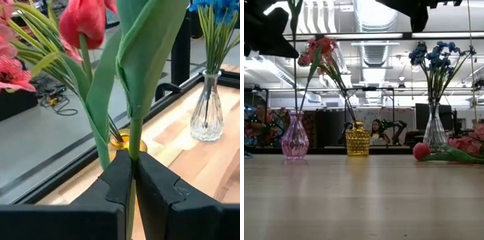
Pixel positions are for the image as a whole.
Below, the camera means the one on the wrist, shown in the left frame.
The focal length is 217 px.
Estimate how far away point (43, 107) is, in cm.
259.9
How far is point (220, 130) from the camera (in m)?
0.459
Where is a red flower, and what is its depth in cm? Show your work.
Location: (87, 21)
Edges: (58, 24), (105, 24)
Size in pixels = 105 - 58 = 47 px
True size: about 3.2 cm
Distance = focal length * true size / size in pixels = 217 * 3.2 / 47 = 14.8 cm
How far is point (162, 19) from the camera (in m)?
0.072
